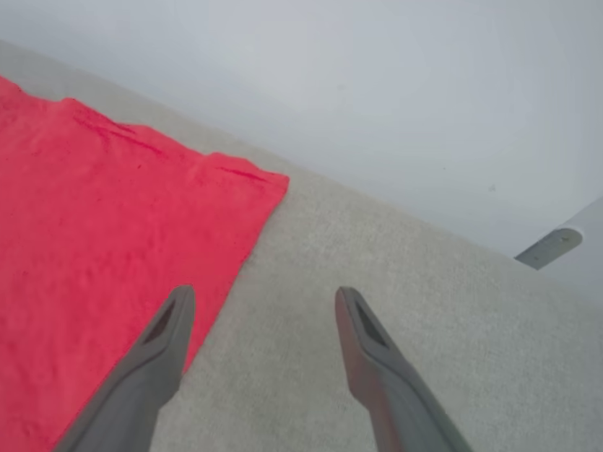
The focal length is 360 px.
Question: In this picture, how far from the camera is the spot at pixel x=365, y=112?
Answer: around 46.4 cm

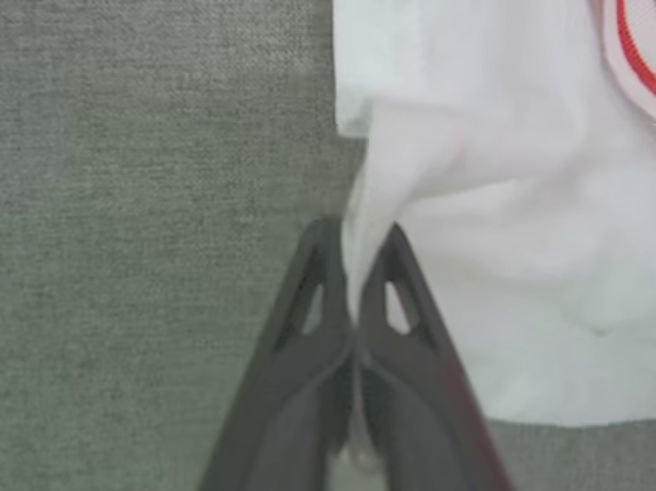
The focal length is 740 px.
Question: In this picture, how far from the camera is the spot at pixel x=653, y=327?
Answer: around 15.3 cm

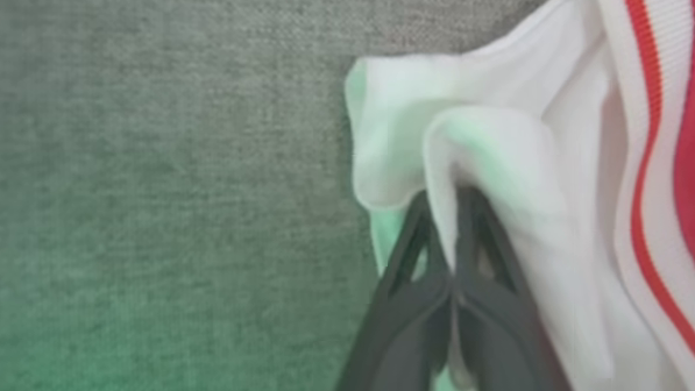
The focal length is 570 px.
Question: In this picture, how far from the camera is the spot at pixel x=247, y=65?
Answer: around 10.4 cm

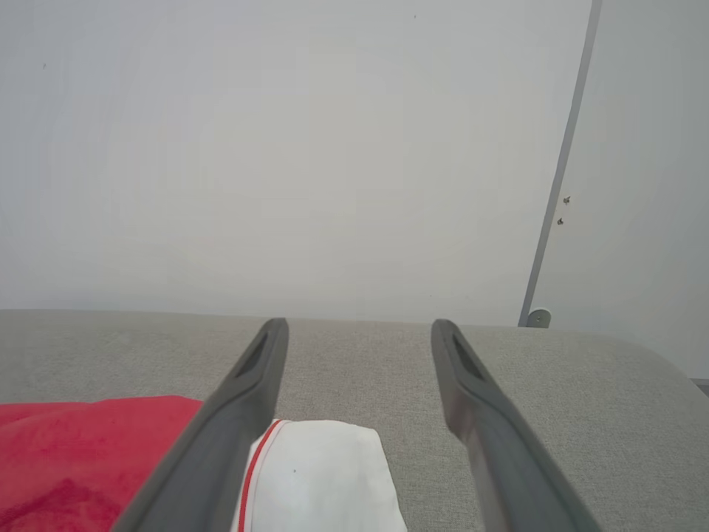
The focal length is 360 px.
Question: In this picture, how far from the camera is the spot at pixel x=357, y=482?
Answer: around 25.1 cm

